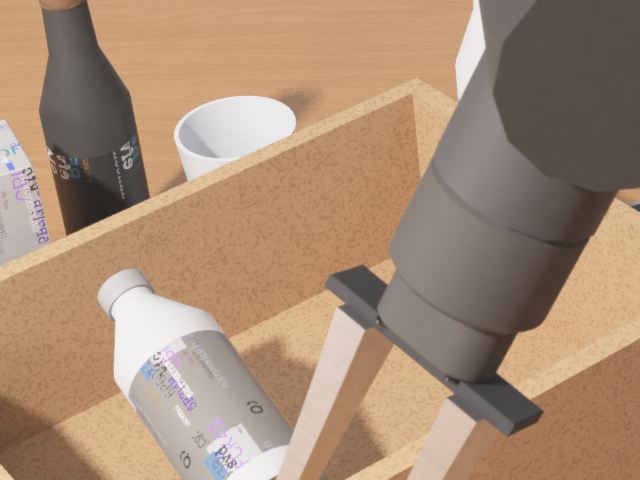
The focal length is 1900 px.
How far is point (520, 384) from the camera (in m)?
0.98
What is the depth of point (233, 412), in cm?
99.8
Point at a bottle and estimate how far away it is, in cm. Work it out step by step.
Location: (192, 386)
Endpoints: (139, 417), (234, 348)
Size in the image = sqrt((234 - 139)^2 + (417 - 348)^2) = 117 px
Physical size: about 6.3 cm
Depth = focal length * physical size / size in the image = 1900 * 6.3 / 117 = 102.3 cm
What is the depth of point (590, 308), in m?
1.16
